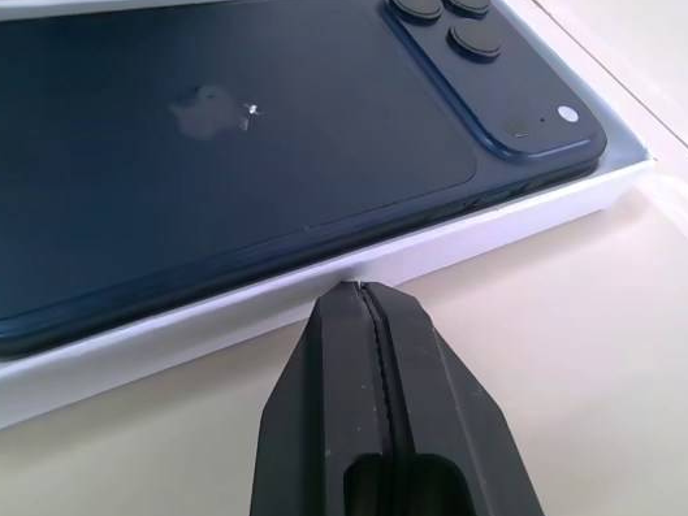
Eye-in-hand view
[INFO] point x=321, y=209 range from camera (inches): 4.0
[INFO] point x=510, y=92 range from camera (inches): 5.7
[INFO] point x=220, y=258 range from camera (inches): 3.6
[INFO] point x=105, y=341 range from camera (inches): 3.3
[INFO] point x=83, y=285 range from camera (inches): 3.2
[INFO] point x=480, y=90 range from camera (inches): 5.6
